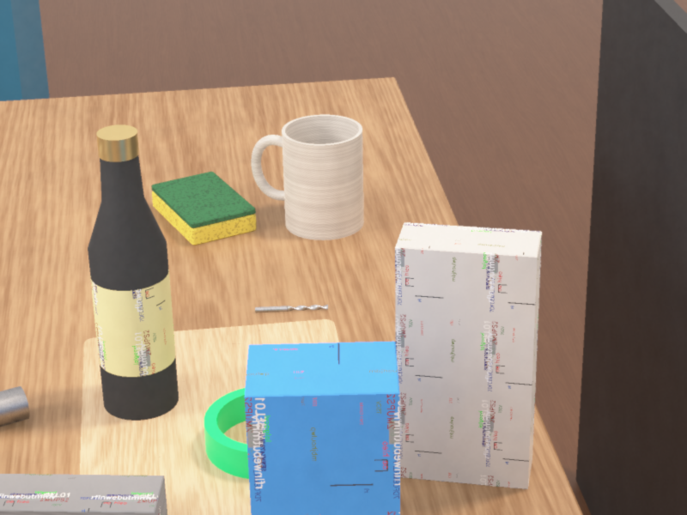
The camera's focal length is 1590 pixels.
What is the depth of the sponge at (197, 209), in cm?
157.1
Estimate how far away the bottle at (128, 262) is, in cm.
126.7
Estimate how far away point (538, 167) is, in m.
3.201
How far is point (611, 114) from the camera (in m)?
1.914
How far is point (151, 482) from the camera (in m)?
1.106
